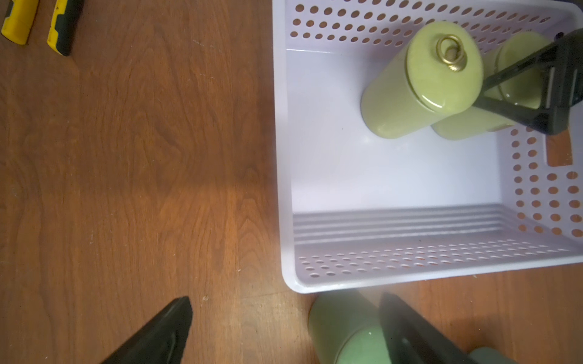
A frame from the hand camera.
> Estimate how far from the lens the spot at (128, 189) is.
22.1 centimetres.
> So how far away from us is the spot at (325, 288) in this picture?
16.2 centimetres.
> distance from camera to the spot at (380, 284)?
16.8 centimetres.
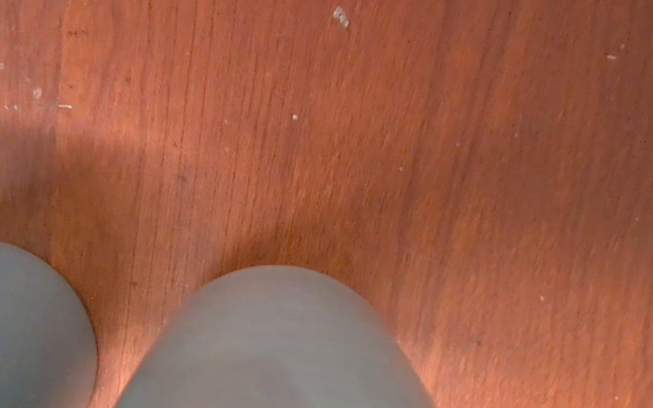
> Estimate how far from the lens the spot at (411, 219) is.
16.4 centimetres.
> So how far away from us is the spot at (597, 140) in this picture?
16.8 centimetres.
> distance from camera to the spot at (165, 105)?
15.4 centimetres.
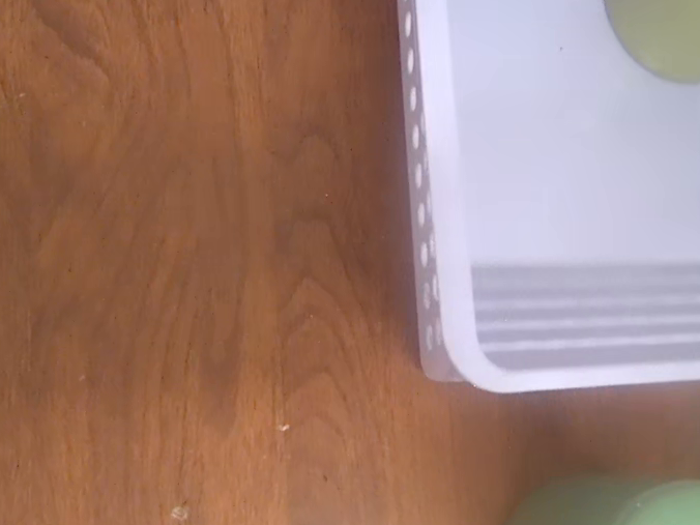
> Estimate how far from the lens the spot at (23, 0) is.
28.5 centimetres.
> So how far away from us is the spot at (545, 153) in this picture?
30.6 centimetres.
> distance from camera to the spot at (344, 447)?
26.9 centimetres.
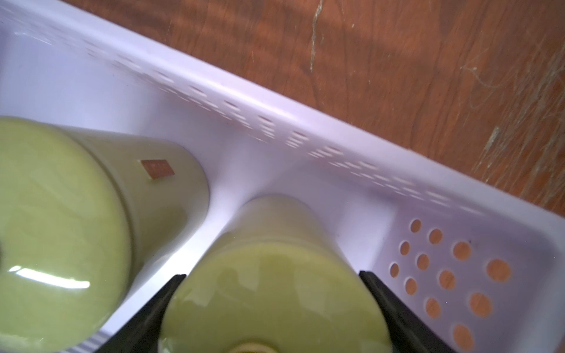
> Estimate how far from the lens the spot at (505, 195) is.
6.3 centimetres.
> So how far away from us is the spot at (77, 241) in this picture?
6.1 centimetres.
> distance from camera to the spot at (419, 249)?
11.5 centimetres.
